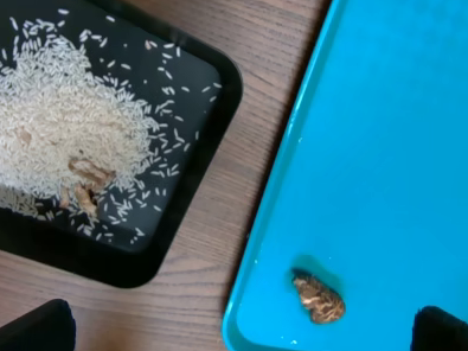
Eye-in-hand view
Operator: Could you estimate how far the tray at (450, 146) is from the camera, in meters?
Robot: 0.33 m
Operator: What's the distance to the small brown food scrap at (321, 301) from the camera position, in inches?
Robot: 13 in
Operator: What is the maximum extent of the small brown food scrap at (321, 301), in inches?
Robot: 2 in
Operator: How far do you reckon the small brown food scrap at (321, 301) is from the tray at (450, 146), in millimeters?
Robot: 175 mm
